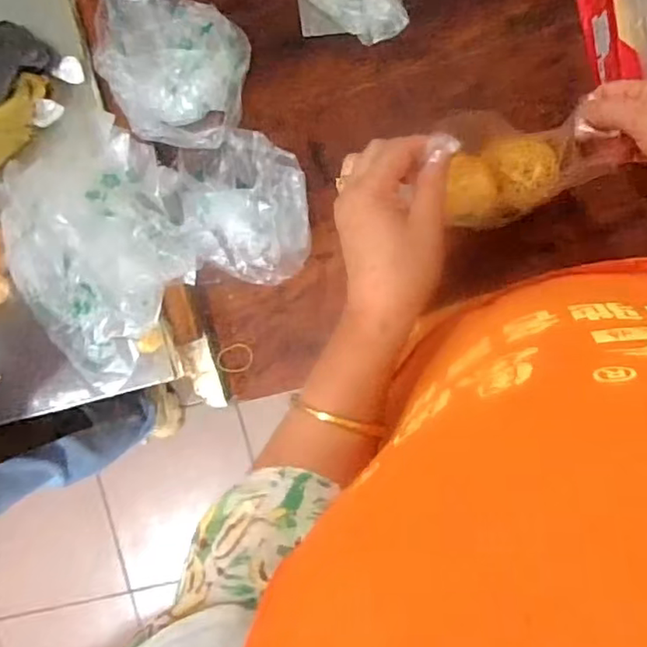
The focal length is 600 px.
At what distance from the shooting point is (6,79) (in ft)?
2.13

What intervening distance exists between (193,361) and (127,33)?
38.5 centimetres

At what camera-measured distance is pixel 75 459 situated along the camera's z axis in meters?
1.10

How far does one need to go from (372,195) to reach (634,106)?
0.19m

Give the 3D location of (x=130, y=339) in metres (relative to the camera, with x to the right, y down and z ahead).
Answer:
(-0.215, 0.010, 0.704)

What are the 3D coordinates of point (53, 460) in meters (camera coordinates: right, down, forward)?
(-0.431, 0.207, 1.050)

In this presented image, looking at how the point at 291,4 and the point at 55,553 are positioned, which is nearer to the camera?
the point at 291,4

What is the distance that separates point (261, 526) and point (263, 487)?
2.0cm

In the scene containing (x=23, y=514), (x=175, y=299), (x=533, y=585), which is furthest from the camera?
(x=23, y=514)

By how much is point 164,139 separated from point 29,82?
0.584 feet

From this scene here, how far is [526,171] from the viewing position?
1.772 feet

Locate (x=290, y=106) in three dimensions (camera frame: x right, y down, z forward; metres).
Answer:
(-0.036, -0.251, 0.655)

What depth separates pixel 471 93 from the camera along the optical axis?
0.61 m

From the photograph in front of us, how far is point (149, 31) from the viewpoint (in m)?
0.65

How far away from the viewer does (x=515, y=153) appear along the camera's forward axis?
1.776ft

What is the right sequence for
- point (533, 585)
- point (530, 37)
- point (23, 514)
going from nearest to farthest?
point (533, 585) < point (530, 37) < point (23, 514)

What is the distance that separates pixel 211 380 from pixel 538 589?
1.925 ft

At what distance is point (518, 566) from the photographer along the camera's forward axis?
195mm

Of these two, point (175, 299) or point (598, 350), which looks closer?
point (598, 350)

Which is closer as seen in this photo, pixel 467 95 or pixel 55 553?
pixel 467 95

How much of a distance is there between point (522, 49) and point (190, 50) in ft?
1.21

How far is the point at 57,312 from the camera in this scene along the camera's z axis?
0.65 m

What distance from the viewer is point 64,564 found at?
1.95 metres
